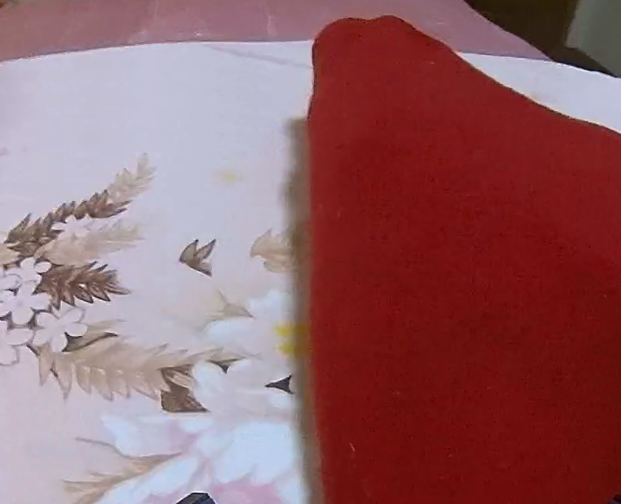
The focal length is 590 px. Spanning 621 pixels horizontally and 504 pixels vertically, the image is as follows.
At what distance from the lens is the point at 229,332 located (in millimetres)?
200

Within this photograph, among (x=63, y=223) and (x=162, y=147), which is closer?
(x=63, y=223)

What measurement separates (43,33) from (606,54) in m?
2.868

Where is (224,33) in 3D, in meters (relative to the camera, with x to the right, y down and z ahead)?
(-0.191, -0.462, 1.173)

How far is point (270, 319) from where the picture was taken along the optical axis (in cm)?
20.6

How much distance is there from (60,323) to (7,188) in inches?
4.32

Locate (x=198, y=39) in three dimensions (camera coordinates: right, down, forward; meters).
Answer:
(-0.246, -0.449, 1.168)

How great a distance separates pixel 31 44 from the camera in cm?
140.0

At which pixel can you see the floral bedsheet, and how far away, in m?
(20, 171), 0.281 m

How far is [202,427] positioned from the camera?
0.167m

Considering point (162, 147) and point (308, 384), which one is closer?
point (308, 384)

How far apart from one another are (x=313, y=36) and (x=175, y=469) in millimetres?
1145

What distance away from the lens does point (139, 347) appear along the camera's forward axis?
19.3cm

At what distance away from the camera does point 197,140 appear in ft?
1.015

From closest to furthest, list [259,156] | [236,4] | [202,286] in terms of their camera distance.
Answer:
[202,286] → [259,156] → [236,4]

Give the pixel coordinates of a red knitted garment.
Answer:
[530, 289]

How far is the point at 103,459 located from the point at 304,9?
137.1cm

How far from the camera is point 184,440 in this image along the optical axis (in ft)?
0.533

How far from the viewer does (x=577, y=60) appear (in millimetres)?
3115
